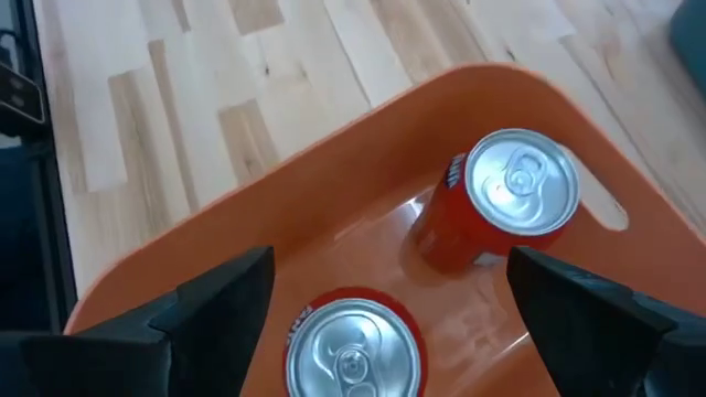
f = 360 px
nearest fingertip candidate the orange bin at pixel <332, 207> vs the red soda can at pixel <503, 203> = red soda can
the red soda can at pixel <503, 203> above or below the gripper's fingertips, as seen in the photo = above
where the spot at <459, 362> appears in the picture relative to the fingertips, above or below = below
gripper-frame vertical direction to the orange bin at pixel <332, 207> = down
